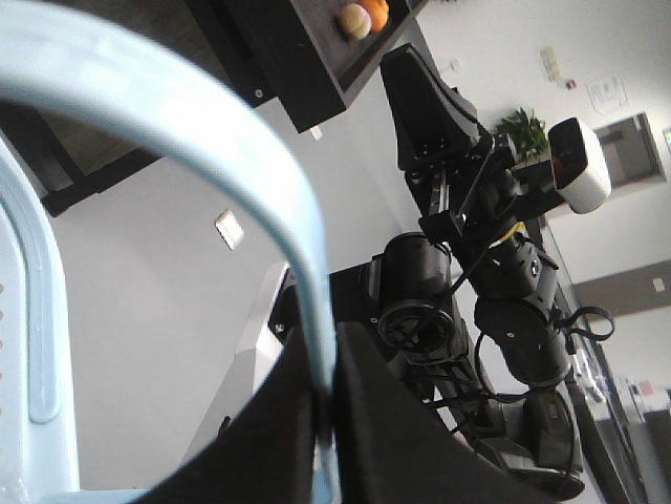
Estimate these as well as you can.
A string stretched from the surface at 47,384 to the surface at 45,470 would measure 3.5 cm.
Relative to the camera, the surface at 279,155 sits at a depth of 9.1 cm.
As the crow flies, the surface at 511,405 to the surface at 491,447 is 5.0 cm.
Between the surface at 134,121 and the surface at 511,405, the lens is nearest to the surface at 134,121.
From where the picture was taken, the surface at 491,447 is about 53.0 cm away.
distance from the surface at 279,155 to the surface at 134,121 is roughly 2.6 cm
In camera coordinates, the surface at 47,384 has a depth of 22.8 cm.
